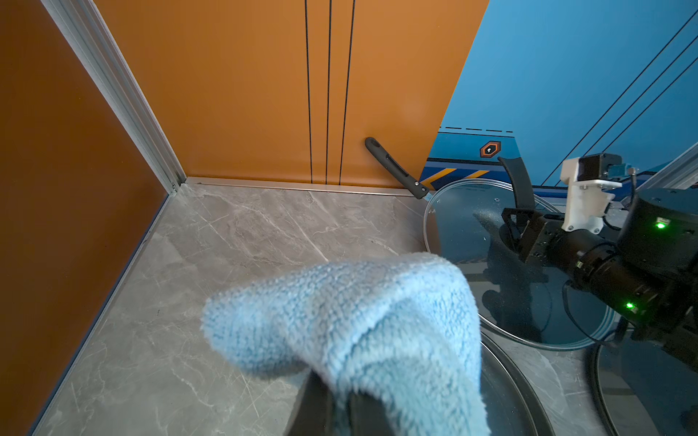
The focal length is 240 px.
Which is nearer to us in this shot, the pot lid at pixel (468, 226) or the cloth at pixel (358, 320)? The cloth.
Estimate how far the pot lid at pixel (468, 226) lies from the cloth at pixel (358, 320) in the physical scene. 52.4 centimeters.
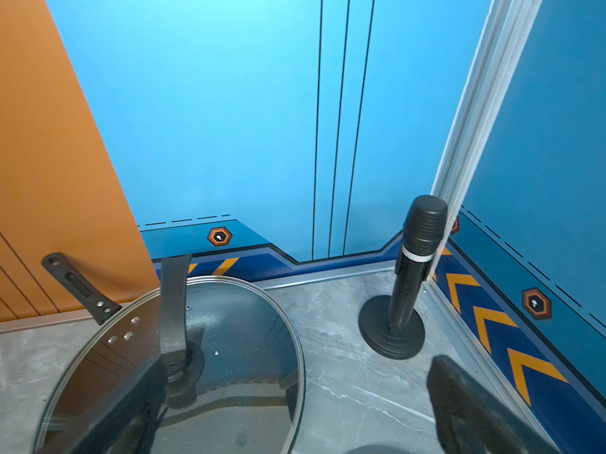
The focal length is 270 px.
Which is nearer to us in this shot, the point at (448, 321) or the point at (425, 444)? The point at (425, 444).
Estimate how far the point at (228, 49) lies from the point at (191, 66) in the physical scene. 5.5 centimeters.
